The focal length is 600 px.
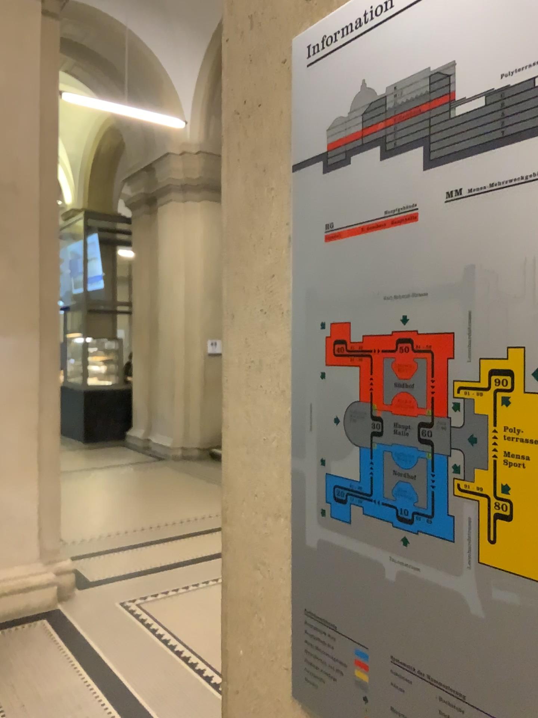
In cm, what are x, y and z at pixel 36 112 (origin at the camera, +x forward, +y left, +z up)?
(394, 151, 156)

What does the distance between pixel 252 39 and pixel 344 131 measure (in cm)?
30

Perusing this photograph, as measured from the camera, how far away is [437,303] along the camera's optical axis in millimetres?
628

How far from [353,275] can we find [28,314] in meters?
3.53

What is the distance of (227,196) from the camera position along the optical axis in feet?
3.25

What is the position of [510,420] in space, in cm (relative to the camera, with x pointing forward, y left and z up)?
(56, -22, -6)

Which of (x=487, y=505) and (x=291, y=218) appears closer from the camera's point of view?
(x=487, y=505)

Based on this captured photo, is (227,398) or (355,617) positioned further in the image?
(227,398)

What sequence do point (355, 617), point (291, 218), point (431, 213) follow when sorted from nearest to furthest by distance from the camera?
point (431, 213), point (355, 617), point (291, 218)

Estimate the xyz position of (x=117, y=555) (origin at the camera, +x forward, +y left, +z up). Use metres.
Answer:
(4.68, 1.17, -1.58)

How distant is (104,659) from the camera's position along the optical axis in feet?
10.5

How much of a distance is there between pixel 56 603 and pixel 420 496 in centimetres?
386

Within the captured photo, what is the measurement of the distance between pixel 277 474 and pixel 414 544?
10.6 inches

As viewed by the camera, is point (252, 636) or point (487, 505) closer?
point (487, 505)

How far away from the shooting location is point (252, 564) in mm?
928

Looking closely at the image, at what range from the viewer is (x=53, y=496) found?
13.4 feet

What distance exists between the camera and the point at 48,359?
3.98m

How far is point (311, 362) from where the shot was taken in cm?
80

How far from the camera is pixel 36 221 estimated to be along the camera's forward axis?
12.7 feet

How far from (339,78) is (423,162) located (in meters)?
0.19

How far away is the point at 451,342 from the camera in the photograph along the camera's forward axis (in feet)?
2.00

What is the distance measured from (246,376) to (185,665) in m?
2.77

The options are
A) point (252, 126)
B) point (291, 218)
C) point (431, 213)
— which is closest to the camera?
point (431, 213)
